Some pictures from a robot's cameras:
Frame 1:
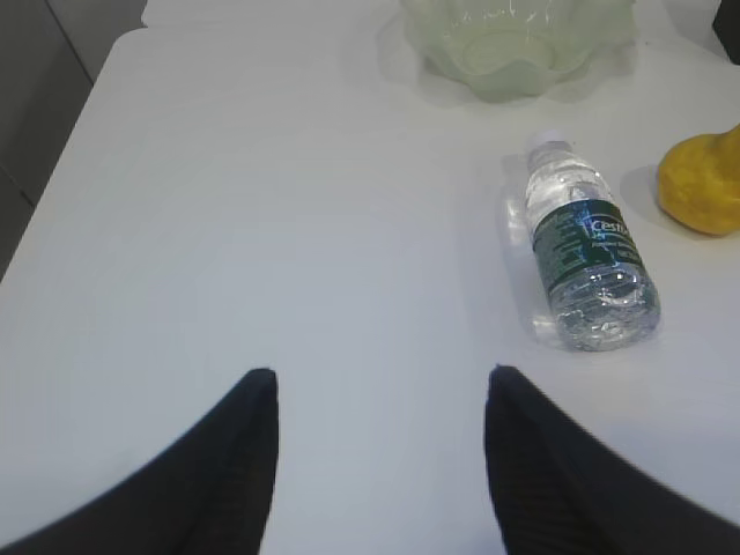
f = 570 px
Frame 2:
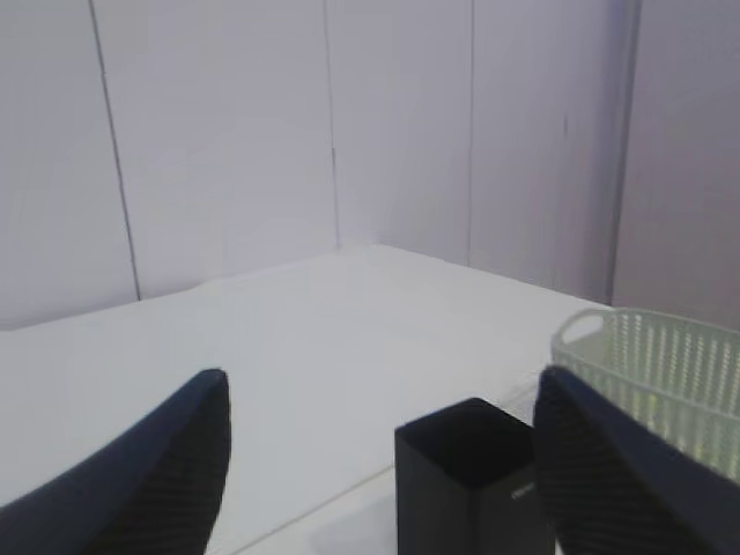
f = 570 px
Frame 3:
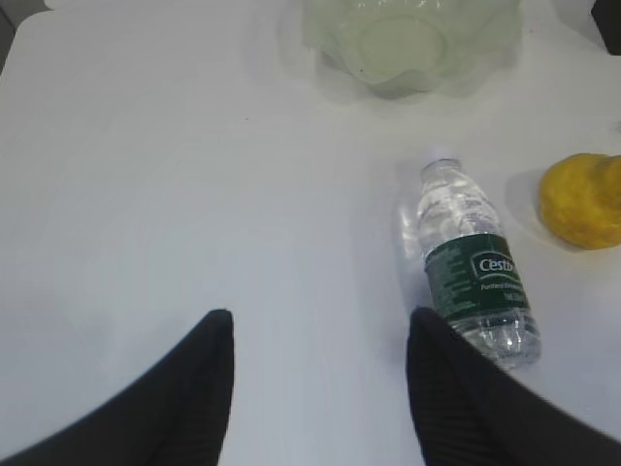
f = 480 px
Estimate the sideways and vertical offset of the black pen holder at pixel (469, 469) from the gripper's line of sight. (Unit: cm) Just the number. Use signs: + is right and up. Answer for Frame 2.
5.5, -16.0

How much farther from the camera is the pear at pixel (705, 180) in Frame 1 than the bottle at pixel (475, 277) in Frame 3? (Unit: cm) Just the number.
7.5

